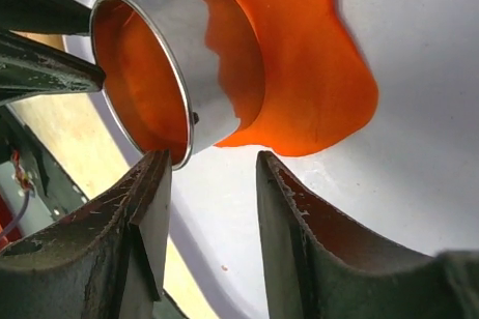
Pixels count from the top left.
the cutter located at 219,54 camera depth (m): 0.15
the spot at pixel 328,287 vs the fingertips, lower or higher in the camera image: lower
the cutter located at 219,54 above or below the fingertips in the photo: above
